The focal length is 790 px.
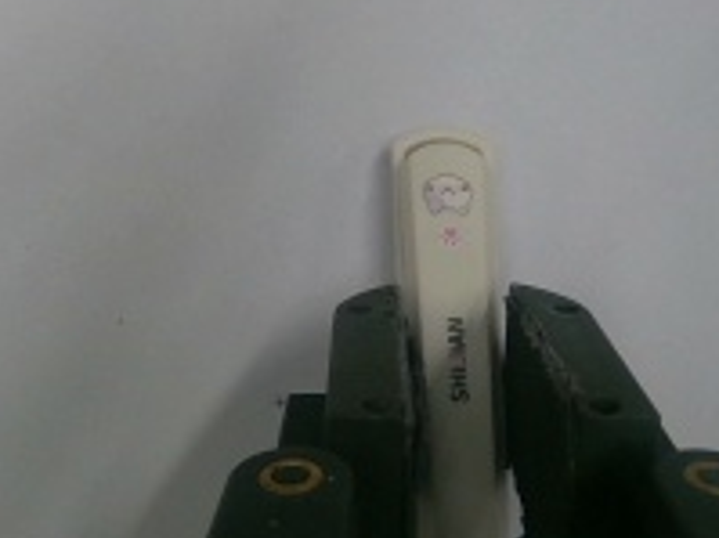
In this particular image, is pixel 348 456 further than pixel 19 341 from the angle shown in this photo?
No

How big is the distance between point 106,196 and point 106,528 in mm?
49

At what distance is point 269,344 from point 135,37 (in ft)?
0.181

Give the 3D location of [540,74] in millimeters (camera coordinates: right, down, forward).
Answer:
(30, -33, 132)

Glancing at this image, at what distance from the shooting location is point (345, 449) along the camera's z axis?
0.246 feet

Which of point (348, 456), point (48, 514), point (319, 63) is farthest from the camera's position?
point (319, 63)

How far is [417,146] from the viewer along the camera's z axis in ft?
0.392

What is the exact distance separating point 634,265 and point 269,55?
0.068 metres

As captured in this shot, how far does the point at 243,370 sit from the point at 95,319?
0.075 feet

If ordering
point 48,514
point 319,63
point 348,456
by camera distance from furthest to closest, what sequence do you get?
point 319,63 > point 48,514 > point 348,456

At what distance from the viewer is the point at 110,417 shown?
0.112 meters

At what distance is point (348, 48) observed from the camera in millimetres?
131

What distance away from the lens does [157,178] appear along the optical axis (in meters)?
0.123

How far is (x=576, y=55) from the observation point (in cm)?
13.3

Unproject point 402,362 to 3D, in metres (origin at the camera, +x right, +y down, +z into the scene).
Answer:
(0.005, 0.010, 0.084)

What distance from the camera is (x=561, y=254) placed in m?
0.123

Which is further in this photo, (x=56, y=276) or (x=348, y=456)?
(x=56, y=276)

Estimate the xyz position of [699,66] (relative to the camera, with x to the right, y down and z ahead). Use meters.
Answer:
(0.059, -0.035, 0.134)

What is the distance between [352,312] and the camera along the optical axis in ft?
0.331

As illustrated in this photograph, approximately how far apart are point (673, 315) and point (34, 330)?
97mm

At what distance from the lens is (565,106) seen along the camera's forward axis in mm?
131

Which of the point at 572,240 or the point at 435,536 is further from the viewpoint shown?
the point at 572,240
